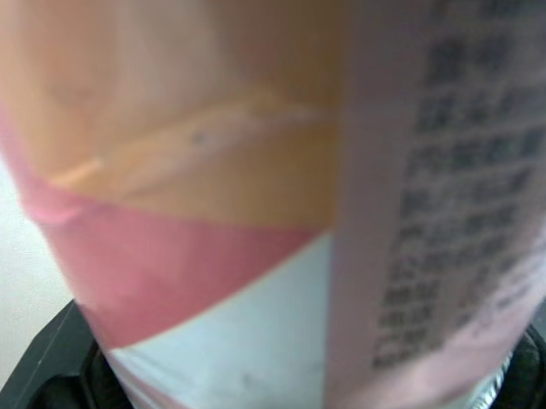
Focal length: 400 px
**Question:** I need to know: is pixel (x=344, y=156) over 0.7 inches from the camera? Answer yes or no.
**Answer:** yes

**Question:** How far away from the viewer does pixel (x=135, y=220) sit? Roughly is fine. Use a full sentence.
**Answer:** From the lens, pixel (x=135, y=220) is about 2 inches away.

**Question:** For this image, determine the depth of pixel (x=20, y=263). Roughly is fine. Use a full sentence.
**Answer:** Pixel (x=20, y=263) appears at a camera distance of 4 inches.

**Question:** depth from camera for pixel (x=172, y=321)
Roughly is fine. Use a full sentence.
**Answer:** The z-distance from the camera to pixel (x=172, y=321) is 2 inches.

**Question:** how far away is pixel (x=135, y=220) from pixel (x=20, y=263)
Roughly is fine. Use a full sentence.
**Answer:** Taking depth into account, pixel (x=20, y=263) and pixel (x=135, y=220) are 3 inches apart.

